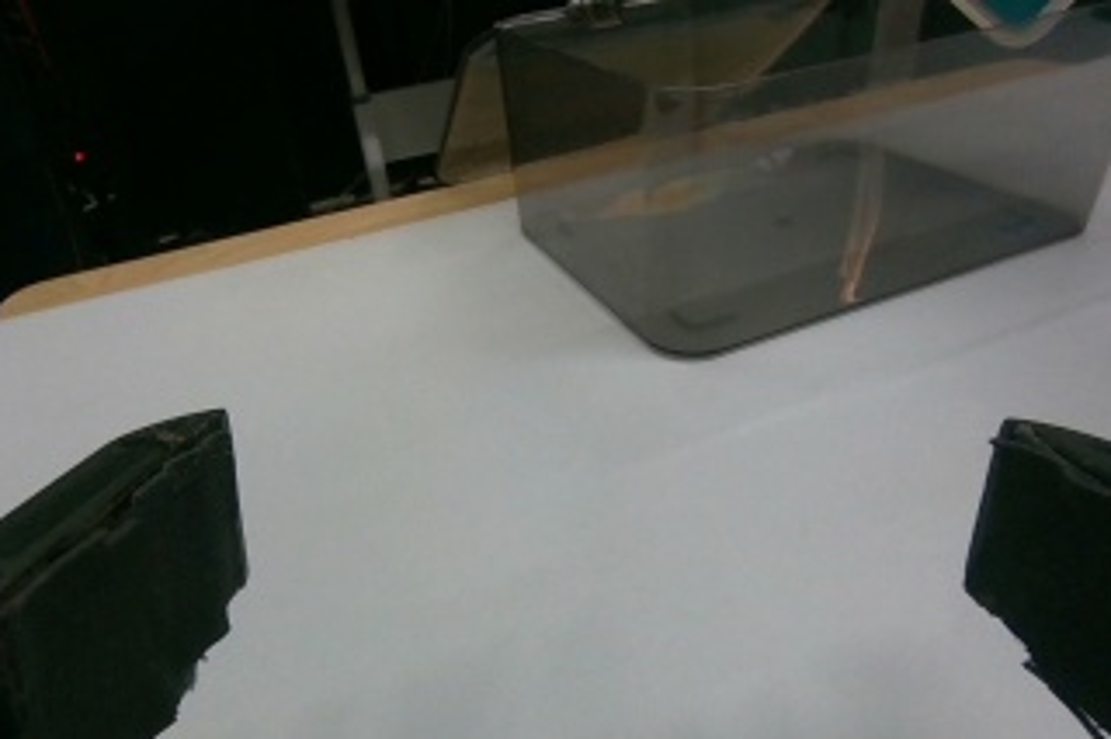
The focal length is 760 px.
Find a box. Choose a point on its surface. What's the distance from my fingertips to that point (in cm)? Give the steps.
Where the fingertips would meet: at (599, 466), depth ~ 11.4 cm
Box: at (786, 157), depth ~ 25.0 cm
Ahead = object depth - fingertip depth = 25.0 - 11.4 = 13.6 cm
Right of the fingertips ~ 7.4 cm
Down from the fingertips ~ -9.4 cm
Distance = sqrt(ahead**2 + right**2 + down**2) = sqrt(13.6**2 + 7.4**2 + (-9.4)**2) = 18.1 cm
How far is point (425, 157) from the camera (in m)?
1.741
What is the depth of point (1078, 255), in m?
0.322
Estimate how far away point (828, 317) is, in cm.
30.0
